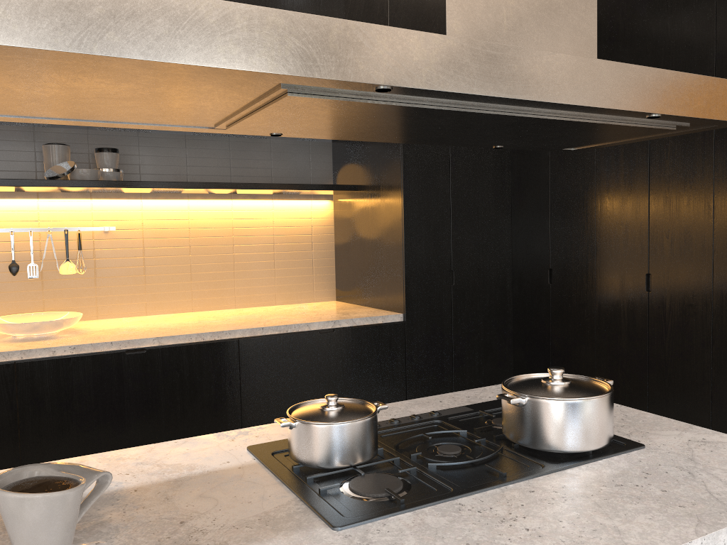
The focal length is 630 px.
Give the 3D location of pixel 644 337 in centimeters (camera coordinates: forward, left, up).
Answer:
(349, -156, -36)

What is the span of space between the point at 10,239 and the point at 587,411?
3.64 metres

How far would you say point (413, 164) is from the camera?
3991 millimetres

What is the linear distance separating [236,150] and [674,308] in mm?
2983

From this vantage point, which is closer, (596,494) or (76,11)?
(76,11)

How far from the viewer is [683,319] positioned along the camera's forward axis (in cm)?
328

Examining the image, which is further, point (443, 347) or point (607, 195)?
point (443, 347)

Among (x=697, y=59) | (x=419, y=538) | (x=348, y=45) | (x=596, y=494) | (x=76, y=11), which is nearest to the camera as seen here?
(x=76, y=11)

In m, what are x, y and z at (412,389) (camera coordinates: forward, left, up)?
(4.06, -0.32, -0.75)

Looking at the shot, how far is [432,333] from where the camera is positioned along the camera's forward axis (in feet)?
13.5

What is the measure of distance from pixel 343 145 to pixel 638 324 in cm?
238

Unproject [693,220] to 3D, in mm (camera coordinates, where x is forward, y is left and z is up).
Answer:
(3199, -1679, 265)

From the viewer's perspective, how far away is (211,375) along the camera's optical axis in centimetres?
344

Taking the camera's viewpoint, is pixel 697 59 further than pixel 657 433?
Yes

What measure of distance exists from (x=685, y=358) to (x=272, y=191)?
2.76 metres

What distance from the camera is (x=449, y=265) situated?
4157 millimetres

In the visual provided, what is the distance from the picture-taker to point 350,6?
1.42 m

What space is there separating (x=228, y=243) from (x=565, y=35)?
3.52 m

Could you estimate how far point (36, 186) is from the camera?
11.6 ft

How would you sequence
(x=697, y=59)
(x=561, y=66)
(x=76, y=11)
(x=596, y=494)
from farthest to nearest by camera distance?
1. (x=697, y=59)
2. (x=596, y=494)
3. (x=561, y=66)
4. (x=76, y=11)

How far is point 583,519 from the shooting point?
1.13 m

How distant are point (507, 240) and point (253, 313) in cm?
182

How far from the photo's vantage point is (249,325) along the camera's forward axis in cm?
367
